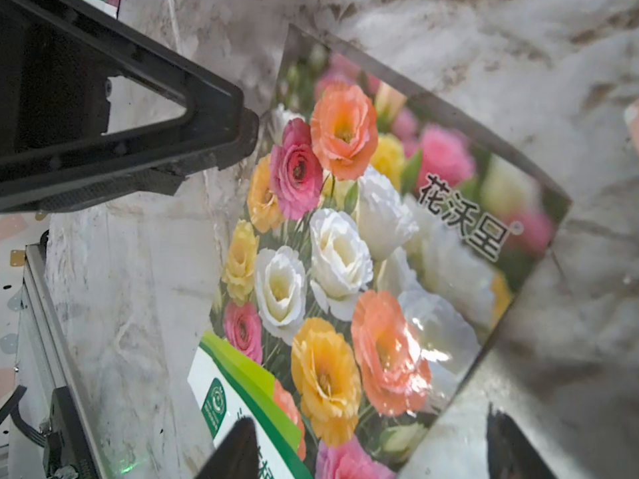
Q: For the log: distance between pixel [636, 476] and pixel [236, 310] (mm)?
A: 154 millimetres
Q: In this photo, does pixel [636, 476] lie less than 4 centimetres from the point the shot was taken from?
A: No
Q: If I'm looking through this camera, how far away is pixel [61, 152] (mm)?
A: 126 millimetres
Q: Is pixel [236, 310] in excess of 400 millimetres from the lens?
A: No
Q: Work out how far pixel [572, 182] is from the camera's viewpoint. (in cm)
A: 9.2 centimetres
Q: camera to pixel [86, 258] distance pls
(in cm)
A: 38.9 centimetres
